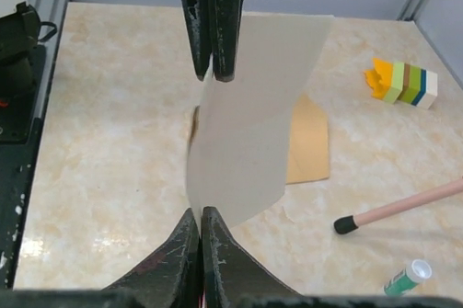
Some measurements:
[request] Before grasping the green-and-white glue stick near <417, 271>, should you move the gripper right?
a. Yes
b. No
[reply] a.
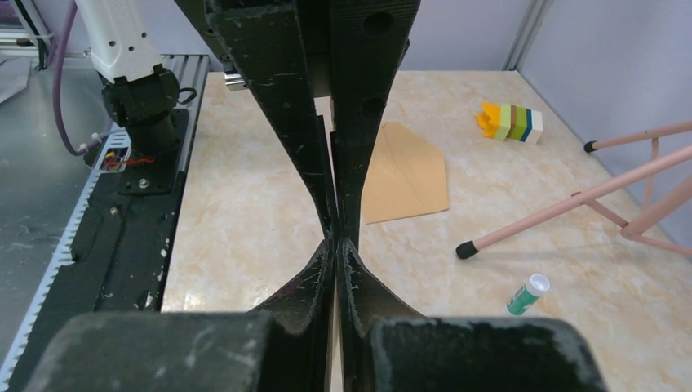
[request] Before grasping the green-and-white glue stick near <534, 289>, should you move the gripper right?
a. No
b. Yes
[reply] b.
